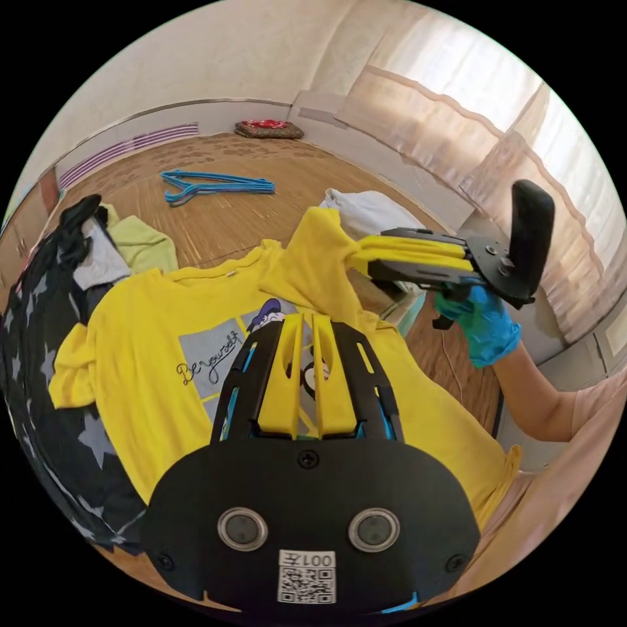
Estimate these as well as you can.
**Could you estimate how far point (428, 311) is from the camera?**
142cm

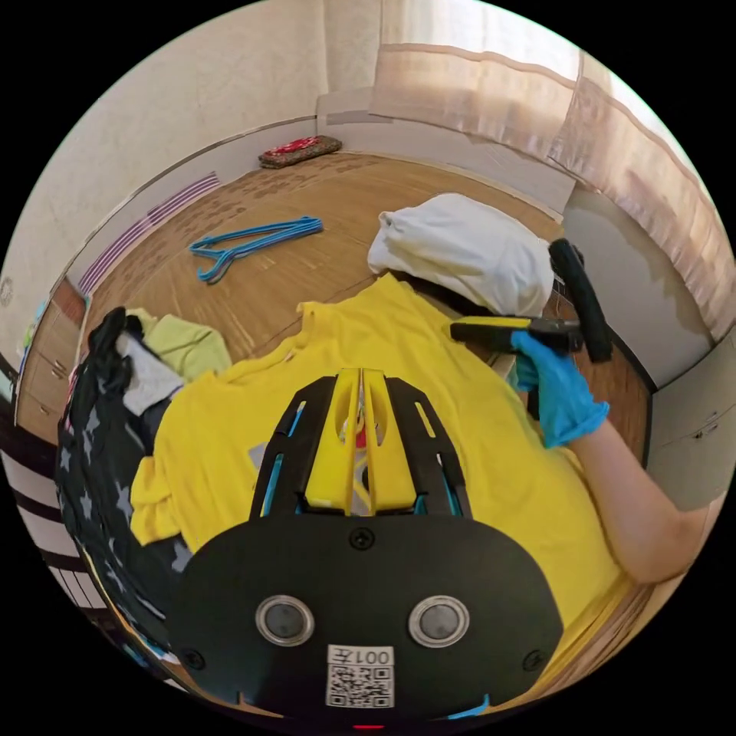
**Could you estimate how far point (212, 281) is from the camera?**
47cm

